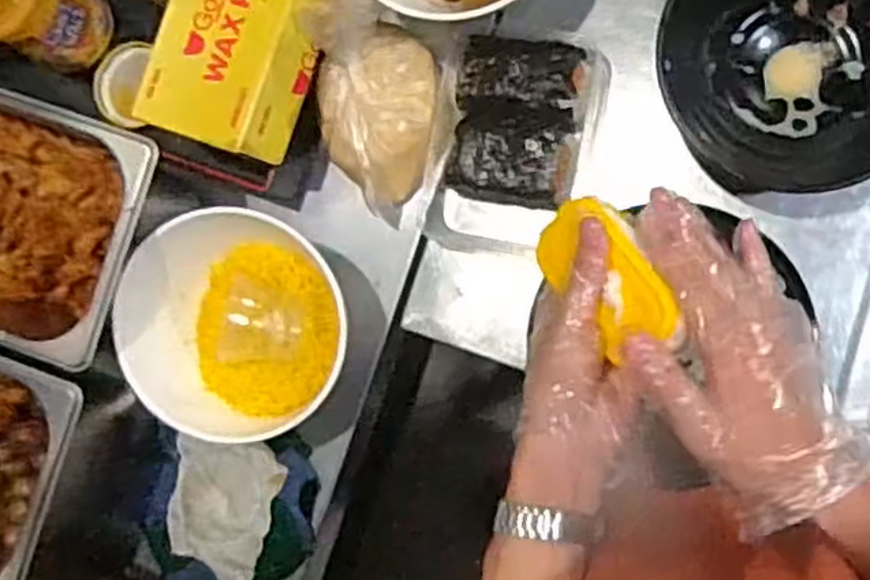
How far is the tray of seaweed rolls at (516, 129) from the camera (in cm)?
68.7
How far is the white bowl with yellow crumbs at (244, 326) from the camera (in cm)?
67.7
